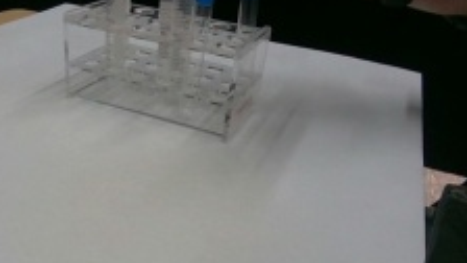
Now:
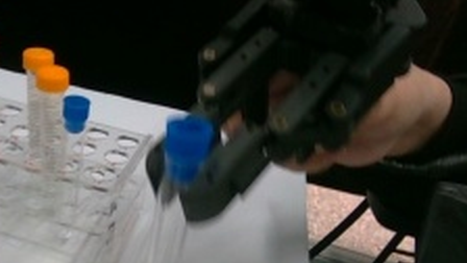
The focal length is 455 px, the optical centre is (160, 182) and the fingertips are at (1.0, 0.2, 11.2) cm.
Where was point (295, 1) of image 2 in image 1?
out of view
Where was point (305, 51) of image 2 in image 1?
out of view
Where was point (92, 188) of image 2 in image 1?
[218, 59]
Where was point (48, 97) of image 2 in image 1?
out of view
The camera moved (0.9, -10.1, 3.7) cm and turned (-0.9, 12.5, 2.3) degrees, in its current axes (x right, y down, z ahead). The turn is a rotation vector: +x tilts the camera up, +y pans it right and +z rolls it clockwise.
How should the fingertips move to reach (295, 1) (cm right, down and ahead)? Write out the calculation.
In image 1: out of view, so can't triangulate
Depth: about 20.7 cm
Right of the camera = (x - centre x) * depth / focal length = (295 - 160) * 20.7 / 455 = 6.1 cm
Down from the camera = (y - centre y) * depth / focal length = (1 - 182) * 20.7 / 455 = -8.2 cm
Offset = (right, down, depth) - fingertips = (6.1, -8.2, 20.7) - (1.0, 0.2, 11.2) = (5.1, -8.4, 9.5) cm
If I closed now, would that point be between the fingertips? no
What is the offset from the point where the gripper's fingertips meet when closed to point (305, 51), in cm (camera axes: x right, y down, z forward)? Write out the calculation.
In image 1: out of view, so can't triangulate
Depth: about 20.5 cm
Right of the camera = (x - centre x) * depth / focal length = (305 - 160) * 20.5 / 455 = 6.5 cm
Down from the camera = (y - centre y) * depth / focal length = (51 - 182) * 20.5 / 455 = -5.9 cm
Offset = (right, down, depth) - fingertips = (6.5, -5.9, 20.5) - (1.0, 0.2, 11.2) = (5.5, -6.1, 9.3) cm
If I closed now, would that point be between the fingertips? no
